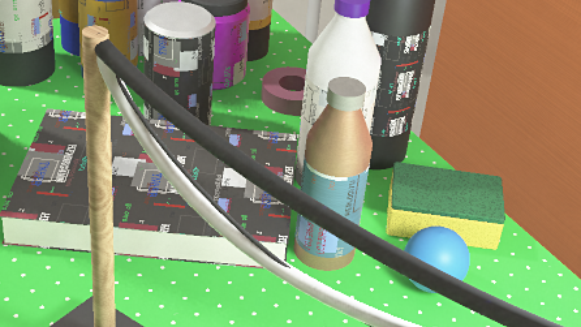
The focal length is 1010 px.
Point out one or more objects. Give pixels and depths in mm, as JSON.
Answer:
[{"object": "ball", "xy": [439, 252], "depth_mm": 822}, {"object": "can", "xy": [180, 56], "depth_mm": 942}, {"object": "bottle", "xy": [335, 173], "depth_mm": 807}]

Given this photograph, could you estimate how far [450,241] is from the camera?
0.827 m

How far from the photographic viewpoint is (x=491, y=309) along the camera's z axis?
0.507m

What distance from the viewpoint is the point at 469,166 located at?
157.1 cm

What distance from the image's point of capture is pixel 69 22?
3.589 feet

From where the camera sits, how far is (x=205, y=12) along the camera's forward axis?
38.01 inches

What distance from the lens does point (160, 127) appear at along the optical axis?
96.6 centimetres
